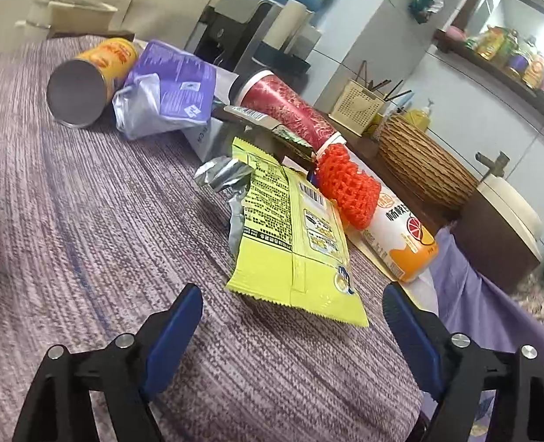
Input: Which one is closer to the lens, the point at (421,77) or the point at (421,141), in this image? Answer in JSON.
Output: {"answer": "point at (421,141)"}
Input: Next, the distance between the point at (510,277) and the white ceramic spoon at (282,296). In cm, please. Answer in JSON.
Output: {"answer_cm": null}
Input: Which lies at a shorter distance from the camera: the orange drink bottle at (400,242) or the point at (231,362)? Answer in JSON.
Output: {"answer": "point at (231,362)"}
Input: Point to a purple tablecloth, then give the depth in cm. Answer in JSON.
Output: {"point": [72, 237], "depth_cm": 12.7}
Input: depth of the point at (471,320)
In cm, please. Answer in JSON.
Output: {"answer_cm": 40.1}
